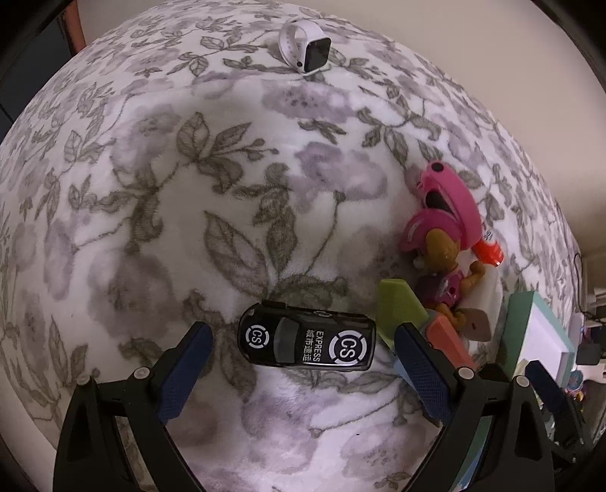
Let me know the depth of the point at x=189, y=119. Use m. 0.14 meters
What's the z-distance of the point at x=208, y=109 from the camera in m? 0.14 meters
If you measured straight from the car at x=308, y=343 to the point at x=208, y=109 with a ruler, what would you get in m? 0.18 meters
How much distance separates the camera from the point at x=175, y=365 in m? 0.07 meters
If I'm looking through this camera, how far away is the car at x=308, y=343 in m? 0.10 meters
